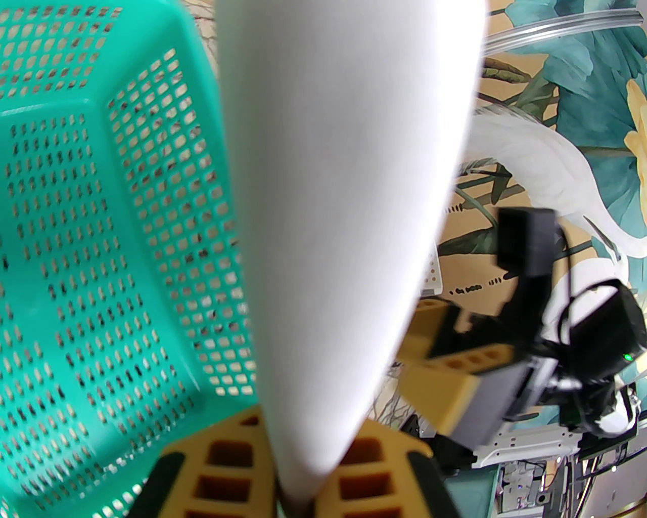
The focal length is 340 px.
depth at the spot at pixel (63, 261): 18.8 cm
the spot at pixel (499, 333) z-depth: 18.4 cm
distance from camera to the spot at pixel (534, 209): 16.3 cm
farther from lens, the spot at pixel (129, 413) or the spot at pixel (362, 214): the spot at pixel (129, 413)
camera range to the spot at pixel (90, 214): 21.1 cm
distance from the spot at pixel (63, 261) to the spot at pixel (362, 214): 22.2 cm
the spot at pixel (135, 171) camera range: 22.4 cm
